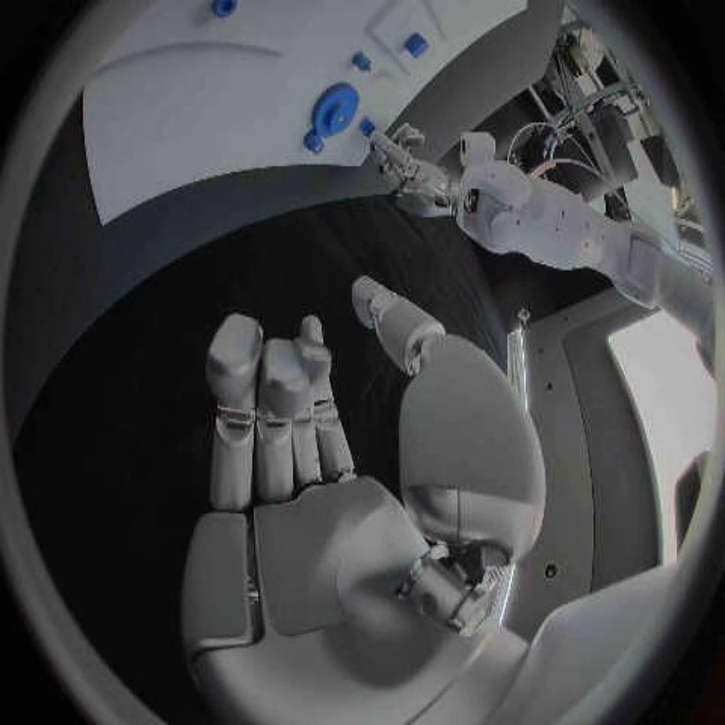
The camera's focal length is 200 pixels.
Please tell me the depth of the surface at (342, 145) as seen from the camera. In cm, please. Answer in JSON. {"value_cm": 24.3}
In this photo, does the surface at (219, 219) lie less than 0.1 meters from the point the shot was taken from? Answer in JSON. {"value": false}
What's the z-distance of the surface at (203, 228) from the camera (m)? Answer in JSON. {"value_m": 0.190}
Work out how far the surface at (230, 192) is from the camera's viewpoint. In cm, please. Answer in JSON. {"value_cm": 18.1}
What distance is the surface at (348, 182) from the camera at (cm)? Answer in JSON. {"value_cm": 36.7}
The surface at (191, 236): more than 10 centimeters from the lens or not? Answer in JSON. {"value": true}
